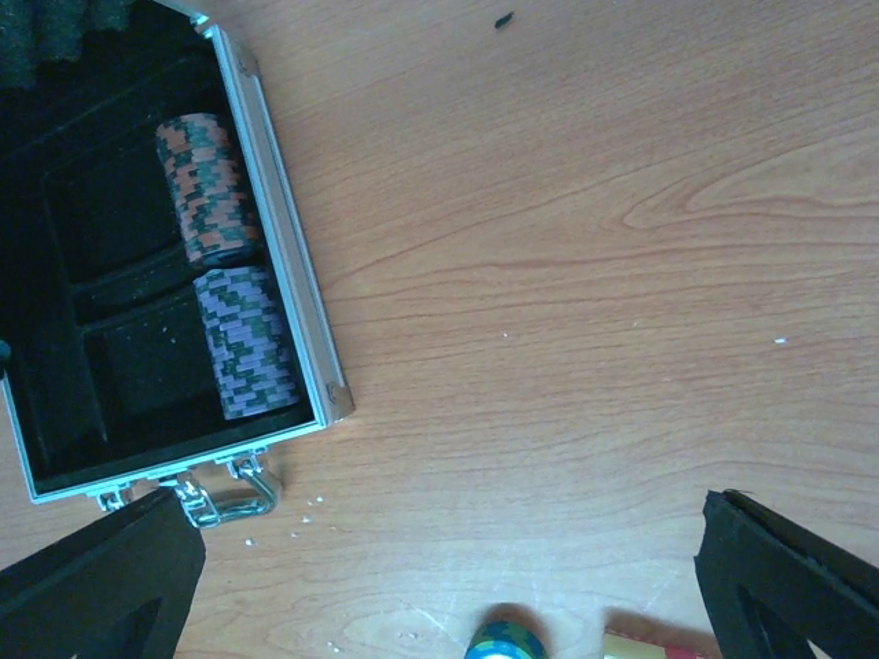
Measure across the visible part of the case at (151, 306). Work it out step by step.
Real size ≈ 25.7 cm
Endpoints: (81, 56), (213, 525)
Size in the image = sqrt((213 - 81)^2 + (525 - 56)^2) = 487 px
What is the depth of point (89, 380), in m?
0.315
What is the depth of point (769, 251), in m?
0.221
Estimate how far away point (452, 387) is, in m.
0.265
